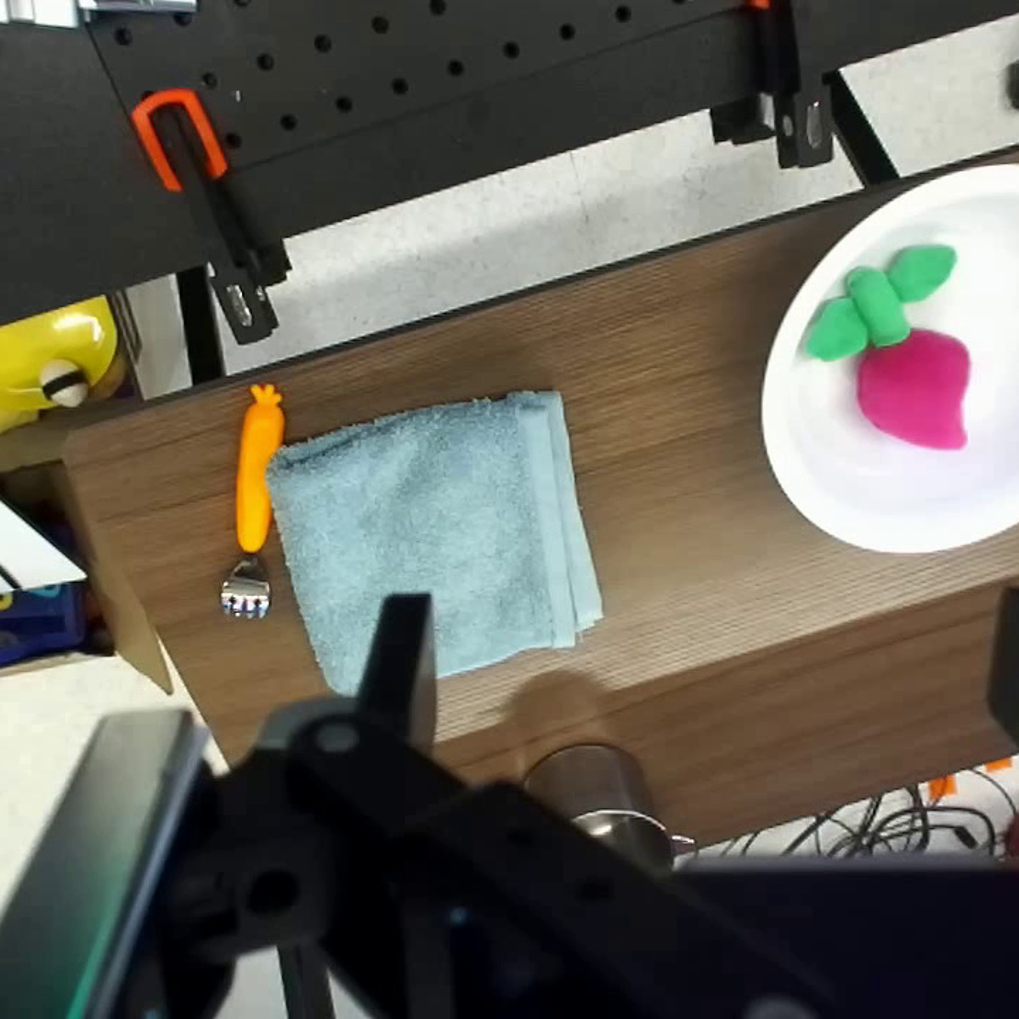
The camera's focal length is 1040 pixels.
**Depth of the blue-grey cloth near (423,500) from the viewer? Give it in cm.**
Approximately 55.1 cm.

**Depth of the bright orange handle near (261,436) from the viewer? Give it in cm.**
Approximately 53.6 cm.

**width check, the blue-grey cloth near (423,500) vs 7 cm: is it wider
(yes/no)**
Yes

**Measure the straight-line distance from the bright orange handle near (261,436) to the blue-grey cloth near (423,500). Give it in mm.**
My estimate is 90 mm.

